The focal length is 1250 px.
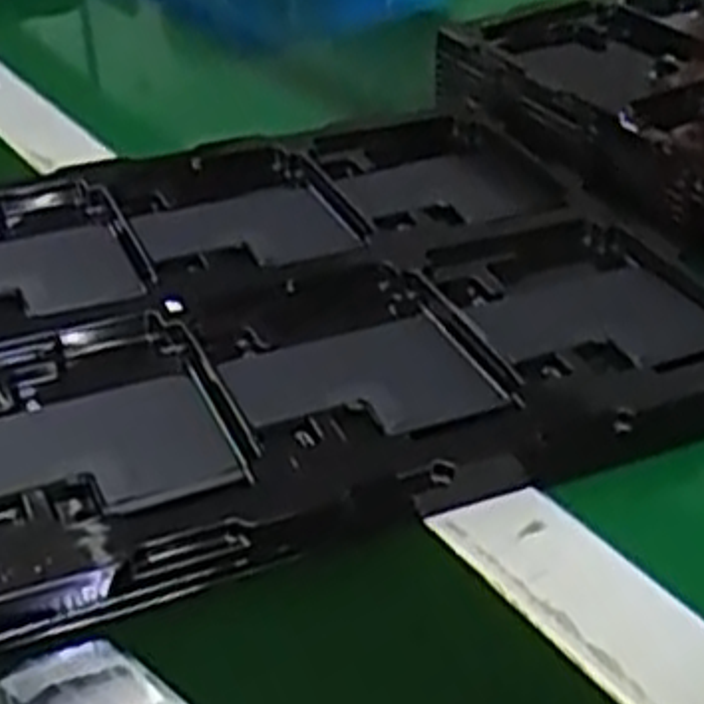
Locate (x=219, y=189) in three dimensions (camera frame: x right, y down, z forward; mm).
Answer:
(-66, -81, 620)

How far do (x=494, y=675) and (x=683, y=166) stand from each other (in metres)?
0.285

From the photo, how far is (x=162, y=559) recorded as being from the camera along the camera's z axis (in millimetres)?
390

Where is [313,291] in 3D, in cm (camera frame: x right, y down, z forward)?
(-1.6, -2.6, 52.7)

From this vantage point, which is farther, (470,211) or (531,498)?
(470,211)

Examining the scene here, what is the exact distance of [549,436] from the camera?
0.436m

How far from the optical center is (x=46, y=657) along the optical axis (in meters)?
0.374

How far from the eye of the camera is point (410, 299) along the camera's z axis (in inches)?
20.91

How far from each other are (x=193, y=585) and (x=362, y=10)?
838 mm

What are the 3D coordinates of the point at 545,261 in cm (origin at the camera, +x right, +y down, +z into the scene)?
(8.7, -4.1, 55.8)

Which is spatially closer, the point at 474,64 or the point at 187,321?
the point at 187,321

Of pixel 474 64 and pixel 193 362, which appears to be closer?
pixel 193 362

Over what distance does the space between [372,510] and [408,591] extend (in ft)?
0.096

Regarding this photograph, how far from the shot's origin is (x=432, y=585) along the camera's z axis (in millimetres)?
415

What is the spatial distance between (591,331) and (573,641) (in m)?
0.159

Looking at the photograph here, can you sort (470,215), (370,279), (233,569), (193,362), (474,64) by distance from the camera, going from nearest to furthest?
(233,569), (193,362), (370,279), (470,215), (474,64)

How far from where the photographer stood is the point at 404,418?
1.481 feet

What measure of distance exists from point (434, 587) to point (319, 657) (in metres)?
0.044

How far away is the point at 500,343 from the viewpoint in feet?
1.619

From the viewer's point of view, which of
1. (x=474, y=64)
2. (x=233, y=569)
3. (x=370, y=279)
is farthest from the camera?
(x=474, y=64)

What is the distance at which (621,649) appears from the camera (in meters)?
0.372

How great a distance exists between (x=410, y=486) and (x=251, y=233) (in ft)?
0.633

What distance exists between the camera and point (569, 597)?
0.391 m
